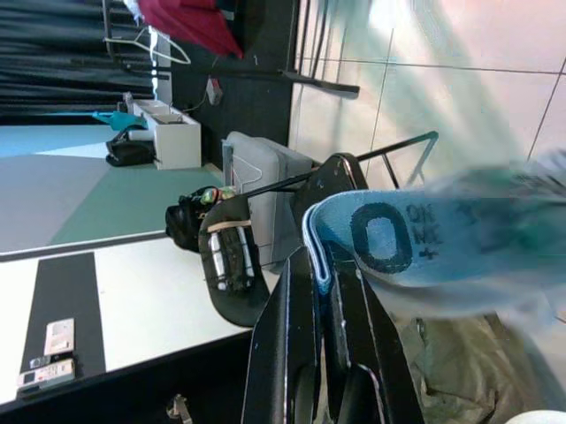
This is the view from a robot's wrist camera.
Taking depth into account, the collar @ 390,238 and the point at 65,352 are 130.1 centimetres apart.
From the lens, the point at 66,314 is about 126.8 centimetres away.
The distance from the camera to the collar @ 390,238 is 12.6 centimetres.
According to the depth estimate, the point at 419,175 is 121.1 centimetres from the camera.
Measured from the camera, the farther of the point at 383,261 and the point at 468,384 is the point at 468,384.
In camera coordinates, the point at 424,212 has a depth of 13.1 centimetres.
